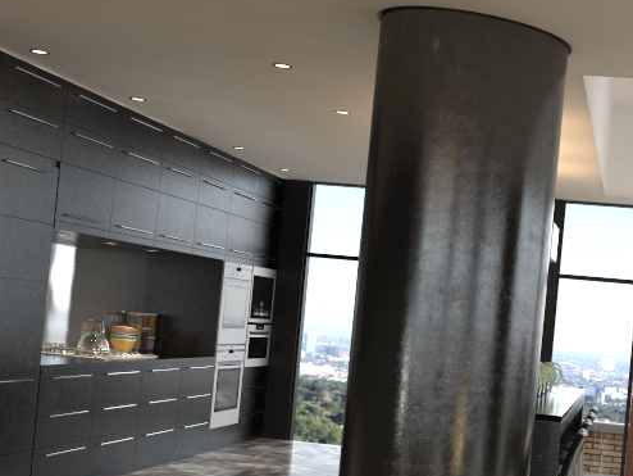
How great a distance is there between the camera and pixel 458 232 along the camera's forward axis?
175 inches

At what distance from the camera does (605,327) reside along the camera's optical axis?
10280 mm

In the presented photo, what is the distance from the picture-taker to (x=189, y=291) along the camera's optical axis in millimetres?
9783

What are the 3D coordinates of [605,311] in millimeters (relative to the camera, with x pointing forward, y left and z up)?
(10291, -2682, -673)

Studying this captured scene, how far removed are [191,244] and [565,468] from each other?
390cm

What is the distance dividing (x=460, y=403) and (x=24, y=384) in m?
3.25

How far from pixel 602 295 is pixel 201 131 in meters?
4.12

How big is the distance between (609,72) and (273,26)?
1549 mm

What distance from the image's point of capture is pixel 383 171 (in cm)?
451

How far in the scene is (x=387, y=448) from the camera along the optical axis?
4.39 metres

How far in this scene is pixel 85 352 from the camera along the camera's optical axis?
8.04 metres

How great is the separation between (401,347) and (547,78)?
1276 mm

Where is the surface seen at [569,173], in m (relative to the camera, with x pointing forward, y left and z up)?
(8.66, -1.96, 0.50)

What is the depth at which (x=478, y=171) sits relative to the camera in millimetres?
4466

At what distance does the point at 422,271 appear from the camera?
14.5ft

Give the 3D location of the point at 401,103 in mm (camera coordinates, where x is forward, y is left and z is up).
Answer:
(4495, -338, 529)

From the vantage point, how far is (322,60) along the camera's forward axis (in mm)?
5688

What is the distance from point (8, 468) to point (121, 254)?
9.93 ft

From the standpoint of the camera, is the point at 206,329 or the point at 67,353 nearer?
the point at 67,353

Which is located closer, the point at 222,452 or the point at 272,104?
the point at 272,104

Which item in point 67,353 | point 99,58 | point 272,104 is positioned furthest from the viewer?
point 67,353

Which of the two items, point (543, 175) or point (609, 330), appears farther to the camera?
point (609, 330)

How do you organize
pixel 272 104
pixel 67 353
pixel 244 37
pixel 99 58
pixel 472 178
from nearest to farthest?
pixel 472 178 → pixel 244 37 → pixel 99 58 → pixel 272 104 → pixel 67 353
